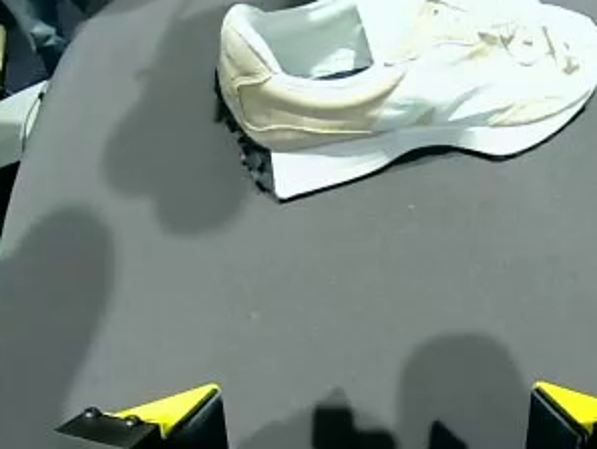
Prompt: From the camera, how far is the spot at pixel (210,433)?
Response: 10.2 cm

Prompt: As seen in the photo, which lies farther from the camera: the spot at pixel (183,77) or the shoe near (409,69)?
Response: The spot at pixel (183,77)

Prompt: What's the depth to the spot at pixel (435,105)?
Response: 23.6 cm

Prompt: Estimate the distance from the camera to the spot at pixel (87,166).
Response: 34.3 cm

